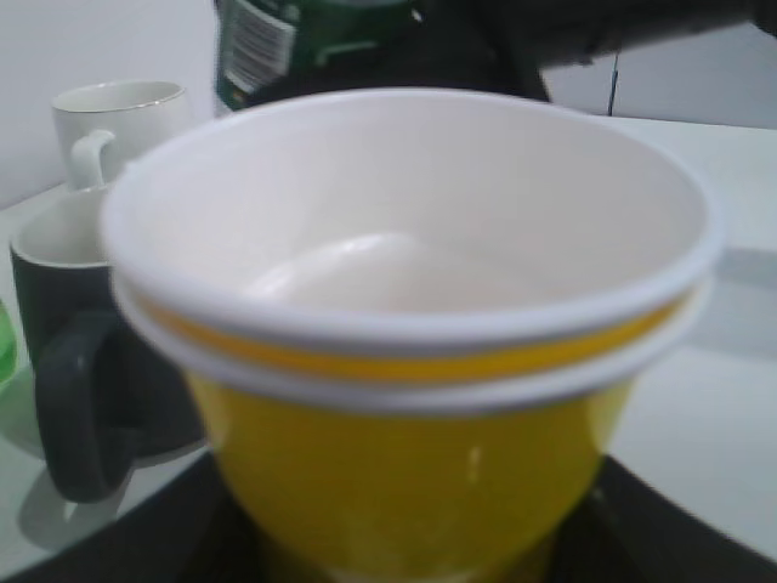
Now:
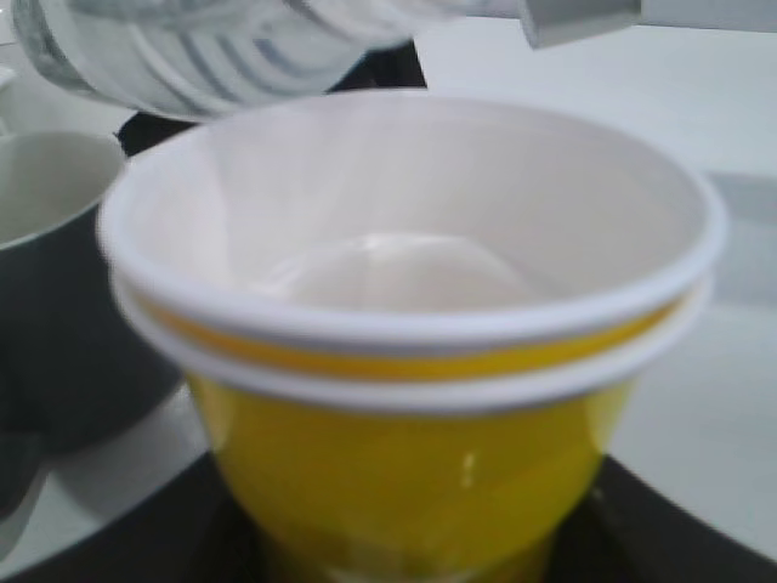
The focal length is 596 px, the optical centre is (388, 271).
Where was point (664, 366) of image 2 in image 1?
[688, 403]
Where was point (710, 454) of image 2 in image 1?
[733, 478]
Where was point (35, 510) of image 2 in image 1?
[126, 497]
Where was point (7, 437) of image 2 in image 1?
[112, 427]
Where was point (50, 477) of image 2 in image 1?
[138, 471]
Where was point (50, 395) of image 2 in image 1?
[151, 392]
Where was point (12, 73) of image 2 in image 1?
[112, 135]
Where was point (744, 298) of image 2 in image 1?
[760, 350]
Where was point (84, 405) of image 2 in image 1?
[176, 405]
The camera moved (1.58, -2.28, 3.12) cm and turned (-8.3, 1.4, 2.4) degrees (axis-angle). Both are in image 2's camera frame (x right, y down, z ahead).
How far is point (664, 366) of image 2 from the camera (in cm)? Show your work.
Same point in image 1: (688, 403)
Lens distortion: small
With the camera's turn undone = (688, 403) rotated by (8.3, -1.4, -2.4) degrees = (668, 302)
Disparity in y = 302 − 366 = -64 px
Pixels from centre = 302 − 271 = 31 px
Depth = (focal length × move down − pixels from centre × move ahead) ÷ disparity = (596 × (-2.28) − 31 × 3.12) ÷ (-64) = (-1358.88 − 96.72) ÷ (-64) = -1455.6 ÷ (-64) = 22.7 cm
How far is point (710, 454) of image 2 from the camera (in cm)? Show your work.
Same point in image 1: (733, 478)
Lens distortion: small
With the camera's turn undone = (733, 478) rotated by (8.3, -1.4, -2.4) degrees = (708, 370)
Disparity in y = 370 − 454 = -84 px
Pixels from centre = 370 − 271 = 99 px
Depth = (focal length × move down − pixels from centre × move ahead) ÷ disparity = (596 × (-2.28) − 99 × 3.12) ÷ (-84) = (-1358.88 − 308.88) ÷ (-84) = -1667.76 ÷ (-84) = 19.9 cm
